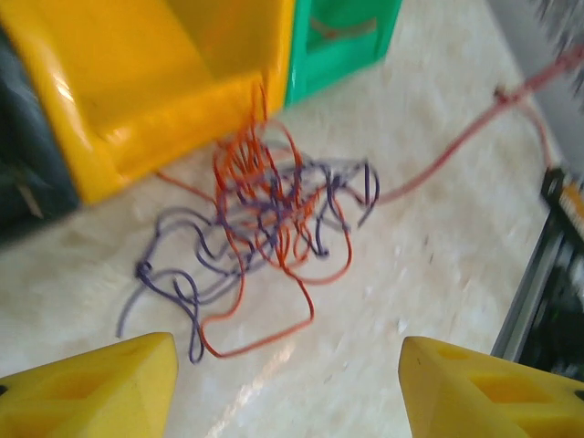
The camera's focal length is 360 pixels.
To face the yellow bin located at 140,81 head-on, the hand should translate 8.1 centimetres left and 5.5 centimetres up.
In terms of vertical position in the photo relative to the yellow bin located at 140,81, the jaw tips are further down.
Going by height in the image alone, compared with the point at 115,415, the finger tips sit higher.
